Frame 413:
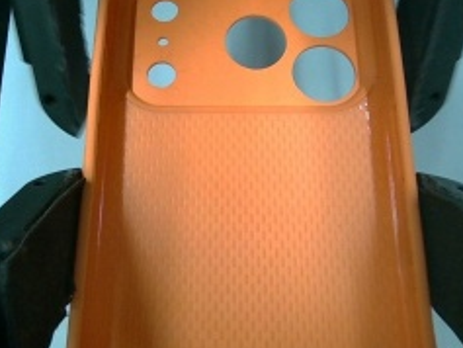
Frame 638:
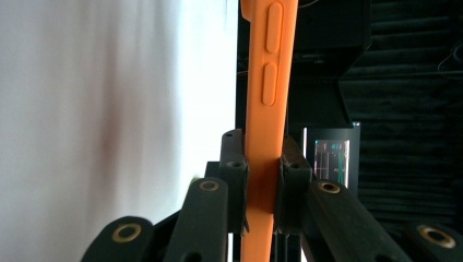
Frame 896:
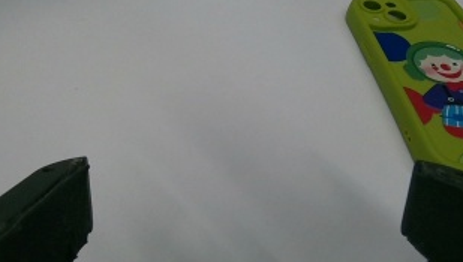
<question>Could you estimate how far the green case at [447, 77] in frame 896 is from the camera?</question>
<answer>It's about 195 mm away.</answer>
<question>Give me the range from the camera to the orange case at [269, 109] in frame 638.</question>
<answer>Somewhere near 76 mm.</answer>
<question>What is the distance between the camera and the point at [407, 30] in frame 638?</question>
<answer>Close to 2229 mm.</answer>
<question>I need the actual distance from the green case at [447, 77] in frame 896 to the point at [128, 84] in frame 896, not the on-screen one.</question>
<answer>About 189 mm.</answer>
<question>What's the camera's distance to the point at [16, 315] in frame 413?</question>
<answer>About 59 mm.</answer>
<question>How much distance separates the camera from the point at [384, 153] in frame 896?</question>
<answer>It's roughly 173 mm from the lens.</answer>
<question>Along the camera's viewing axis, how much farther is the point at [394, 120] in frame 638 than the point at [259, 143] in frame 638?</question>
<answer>2314 mm farther.</answer>
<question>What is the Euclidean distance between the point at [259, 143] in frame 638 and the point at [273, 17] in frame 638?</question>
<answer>Roughly 39 mm in a straight line.</answer>
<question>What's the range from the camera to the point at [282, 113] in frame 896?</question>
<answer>189 mm.</answer>
